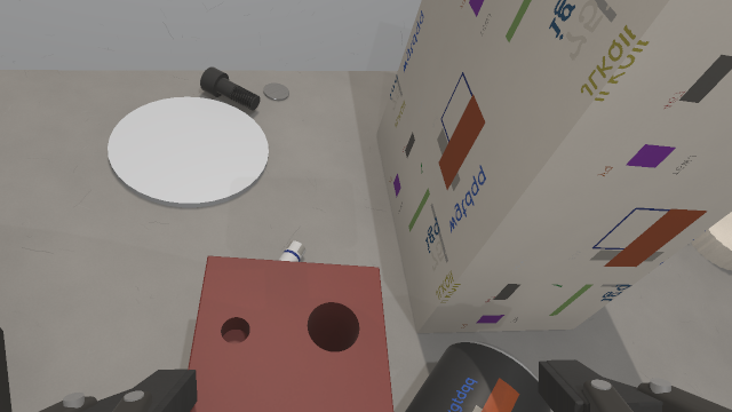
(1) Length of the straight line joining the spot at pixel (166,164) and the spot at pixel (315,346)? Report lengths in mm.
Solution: ~177mm
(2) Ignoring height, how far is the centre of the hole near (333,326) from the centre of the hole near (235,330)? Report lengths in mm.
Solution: ~35mm
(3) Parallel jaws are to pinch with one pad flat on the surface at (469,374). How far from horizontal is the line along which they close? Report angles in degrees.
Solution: ~56 degrees
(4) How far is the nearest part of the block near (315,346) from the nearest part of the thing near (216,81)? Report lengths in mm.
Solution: ~165mm
